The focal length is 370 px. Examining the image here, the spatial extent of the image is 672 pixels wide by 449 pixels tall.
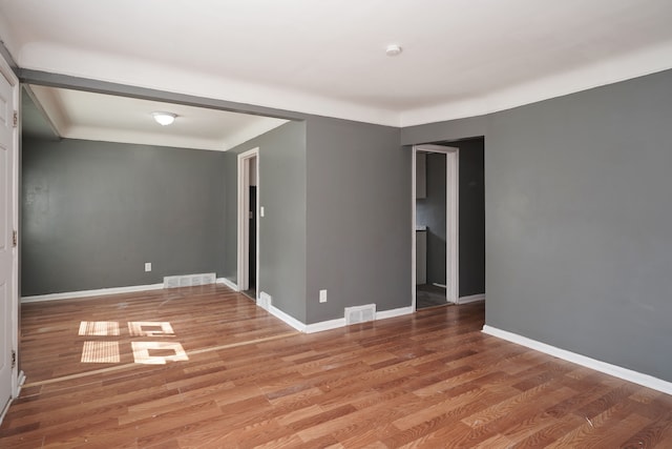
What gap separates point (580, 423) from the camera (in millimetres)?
2172

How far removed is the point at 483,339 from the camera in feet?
11.7

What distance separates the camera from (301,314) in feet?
12.5

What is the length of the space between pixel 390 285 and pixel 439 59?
247cm

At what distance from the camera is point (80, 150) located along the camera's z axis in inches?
204

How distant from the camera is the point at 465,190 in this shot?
5086 mm

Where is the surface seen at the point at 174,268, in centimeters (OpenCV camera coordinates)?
(-252, 69, 587)

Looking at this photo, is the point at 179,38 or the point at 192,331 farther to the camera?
the point at 192,331

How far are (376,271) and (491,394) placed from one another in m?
1.91

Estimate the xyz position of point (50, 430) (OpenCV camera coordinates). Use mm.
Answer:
(-1567, 1131, 2061)

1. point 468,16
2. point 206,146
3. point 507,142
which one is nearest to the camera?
point 468,16

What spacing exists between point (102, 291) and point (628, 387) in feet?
19.8

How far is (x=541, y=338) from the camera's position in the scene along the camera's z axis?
3283 millimetres

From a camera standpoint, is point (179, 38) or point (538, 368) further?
point (538, 368)

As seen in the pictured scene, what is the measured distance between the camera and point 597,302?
2904 millimetres

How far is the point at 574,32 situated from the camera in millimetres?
2330

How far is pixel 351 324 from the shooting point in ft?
13.2

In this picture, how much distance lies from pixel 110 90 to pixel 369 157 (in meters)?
2.45

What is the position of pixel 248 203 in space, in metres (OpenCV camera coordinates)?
(-1.33, -0.32, 5.70)

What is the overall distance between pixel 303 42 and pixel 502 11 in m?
1.22

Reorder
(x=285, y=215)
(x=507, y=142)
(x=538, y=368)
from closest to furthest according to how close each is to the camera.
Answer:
(x=538, y=368) < (x=507, y=142) < (x=285, y=215)

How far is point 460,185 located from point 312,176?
2264 millimetres
